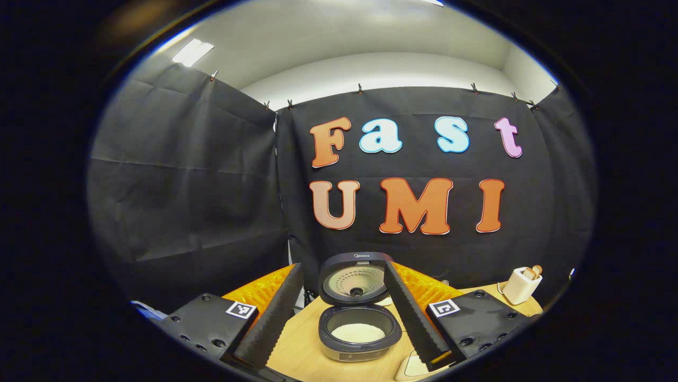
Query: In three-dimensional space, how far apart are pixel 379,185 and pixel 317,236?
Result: 55.4 cm.
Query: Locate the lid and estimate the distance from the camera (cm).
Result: 354,279, 42.6 cm
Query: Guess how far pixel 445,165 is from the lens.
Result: 73.2 cm.
